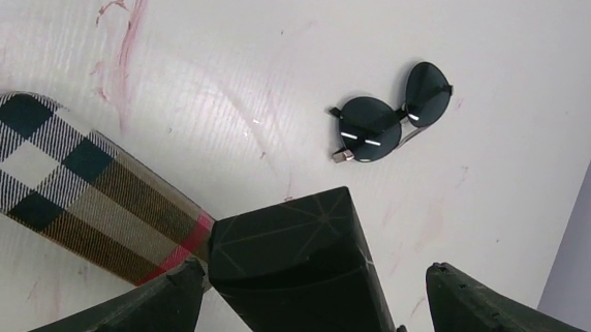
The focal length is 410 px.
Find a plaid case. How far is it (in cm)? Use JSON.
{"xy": [72, 185], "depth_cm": 20.6}
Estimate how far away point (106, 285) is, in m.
0.264
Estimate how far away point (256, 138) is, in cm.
30.2
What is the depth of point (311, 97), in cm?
32.2
